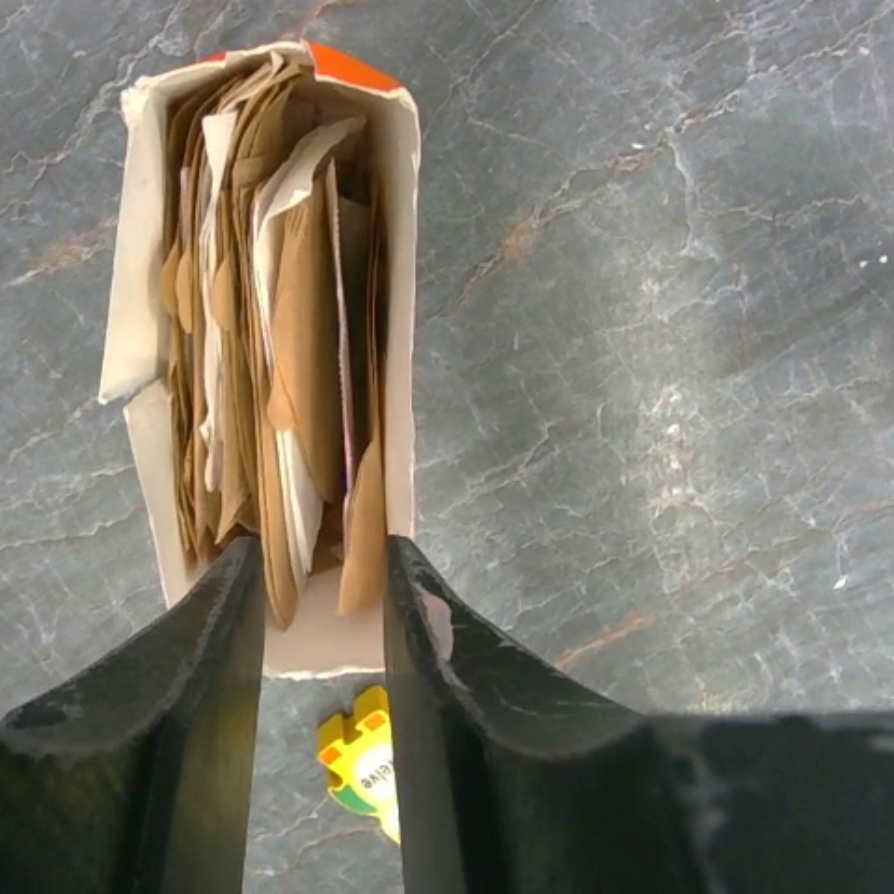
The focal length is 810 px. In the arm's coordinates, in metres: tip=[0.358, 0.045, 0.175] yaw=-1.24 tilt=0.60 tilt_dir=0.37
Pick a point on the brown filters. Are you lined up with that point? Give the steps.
Brown filters: pixel (274, 356)
Where the gripper would land if lowered straight down: (327, 477)
Error right in the image ≈ -0.011 m
Error up in the image ≈ 0.029 m
Image right, in the arm's axes = (cos(yaw), sin(yaw)) = (cos(-1.24), sin(-1.24)) = (0.325, -0.946)
Image up, in the arm's axes = (-sin(yaw), cos(yaw)) = (0.946, 0.325)
Move = error right × image right + error up × image up = -0.011 × (0.325, -0.946) + 0.029 × (0.946, 0.325) = (0.024, 0.020) m
New position = tip + move = (0.358, 0.045) + (0.024, 0.020) = (0.382, 0.065) m
Length of the move = √(0.024² + 0.020²) = 0.031 m
Lined up (within 0.02 m)? 0.031 ≥ 0.02, so no
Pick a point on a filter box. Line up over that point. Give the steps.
Filter box: pixel (142, 280)
Where the gripper would land if lowered straight down: (327, 477)
Error right in the image ≈ -0.041 m
Error up in the image ≈ 0.046 m
Image right, in the arm's axes = (cos(yaw), sin(yaw)) = (cos(-1.24), sin(-1.24)) = (0.325, -0.946)
Image up, in the arm's axes = (-sin(yaw), cos(yaw)) = (0.946, 0.325)
Move = error right × image right + error up × image up = -0.041 × (0.325, -0.946) + 0.046 × (0.946, 0.325) = (0.030, 0.054) m
New position = tip + move = (0.358, 0.045) + (0.030, 0.054) = (0.388, 0.099) m
Length of the move = √(0.030² + 0.054²) = 0.062 m
Lined up already (within 0.02 m)? 0.062 ≥ 0.02, so no
